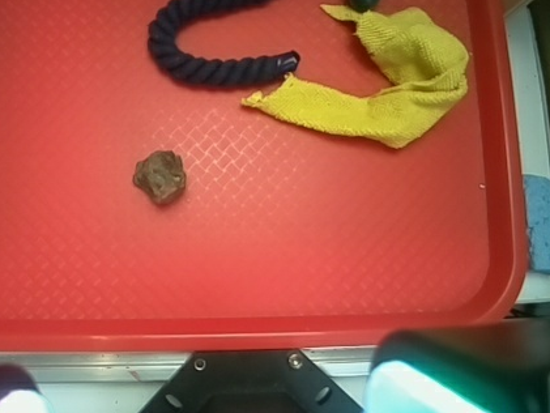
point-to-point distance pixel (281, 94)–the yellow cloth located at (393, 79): 78 mm
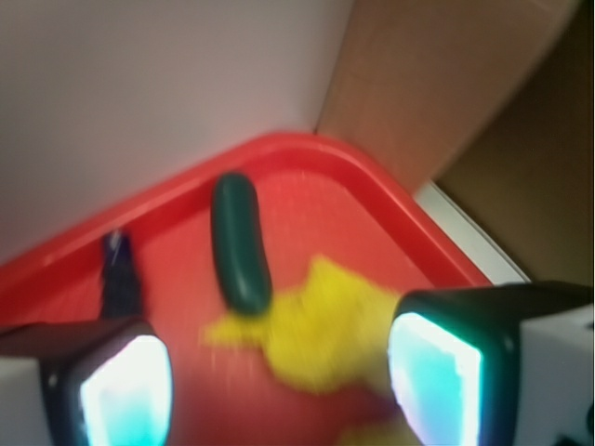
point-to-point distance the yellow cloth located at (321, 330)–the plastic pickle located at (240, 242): 51 mm
